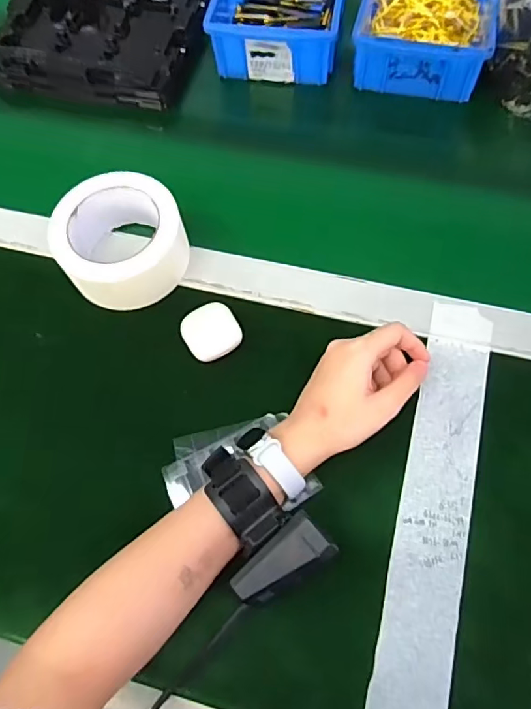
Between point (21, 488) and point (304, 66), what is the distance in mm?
501

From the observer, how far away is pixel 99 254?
0.493 m

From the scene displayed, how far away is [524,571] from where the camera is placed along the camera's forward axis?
0.370m

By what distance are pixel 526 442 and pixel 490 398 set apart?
0.042m

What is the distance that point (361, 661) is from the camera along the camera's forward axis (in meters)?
0.350

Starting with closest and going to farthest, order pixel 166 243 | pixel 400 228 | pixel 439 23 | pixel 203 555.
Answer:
1. pixel 203 555
2. pixel 166 243
3. pixel 439 23
4. pixel 400 228

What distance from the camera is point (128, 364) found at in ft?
1.542

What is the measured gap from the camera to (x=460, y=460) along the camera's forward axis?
0.399 metres

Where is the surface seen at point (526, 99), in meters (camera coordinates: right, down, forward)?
(0.266, -0.259, 0.517)

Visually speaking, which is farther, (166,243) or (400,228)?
(400,228)

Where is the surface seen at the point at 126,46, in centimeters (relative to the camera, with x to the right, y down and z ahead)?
(-15.7, -34.9, 57.6)

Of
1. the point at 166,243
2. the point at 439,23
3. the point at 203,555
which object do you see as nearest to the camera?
the point at 203,555

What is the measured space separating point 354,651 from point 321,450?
0.139 meters

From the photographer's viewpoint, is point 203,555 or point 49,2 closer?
point 203,555

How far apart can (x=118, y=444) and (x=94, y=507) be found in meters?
0.057

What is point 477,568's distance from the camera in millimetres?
370

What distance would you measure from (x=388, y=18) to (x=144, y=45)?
279 millimetres

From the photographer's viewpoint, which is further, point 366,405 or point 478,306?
point 478,306

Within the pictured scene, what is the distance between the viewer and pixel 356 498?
1.287ft

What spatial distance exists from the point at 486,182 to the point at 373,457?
463mm

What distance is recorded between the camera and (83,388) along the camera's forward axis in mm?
456

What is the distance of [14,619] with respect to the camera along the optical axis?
38.1 cm

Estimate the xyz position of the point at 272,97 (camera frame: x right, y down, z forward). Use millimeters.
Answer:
(8, -298, 590)
